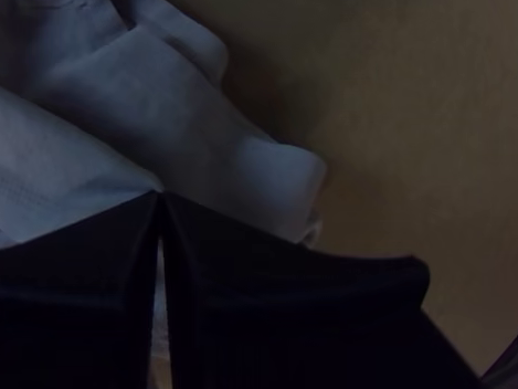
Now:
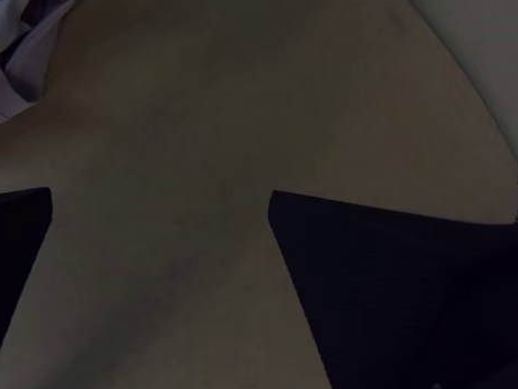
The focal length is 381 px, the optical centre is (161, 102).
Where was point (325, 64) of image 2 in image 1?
[383, 1]
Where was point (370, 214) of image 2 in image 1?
on the gripper
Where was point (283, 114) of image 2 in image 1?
[310, 69]
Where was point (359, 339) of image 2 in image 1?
on the gripper
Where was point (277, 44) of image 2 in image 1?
out of view
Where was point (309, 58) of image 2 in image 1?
out of view
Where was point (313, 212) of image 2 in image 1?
on the gripper
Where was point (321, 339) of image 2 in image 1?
on the gripper
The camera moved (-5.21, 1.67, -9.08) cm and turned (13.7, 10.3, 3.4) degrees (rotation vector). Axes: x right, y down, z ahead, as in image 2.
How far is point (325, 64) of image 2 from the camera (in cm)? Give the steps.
In image 1: (383, 1)
Lens distortion: too large to triangulate
Estimated depth ≈ 30.6 cm
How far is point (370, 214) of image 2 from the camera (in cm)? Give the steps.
In image 1: it moves with the camera, so can't triangulate
Estimated depth ≈ 6.8 cm
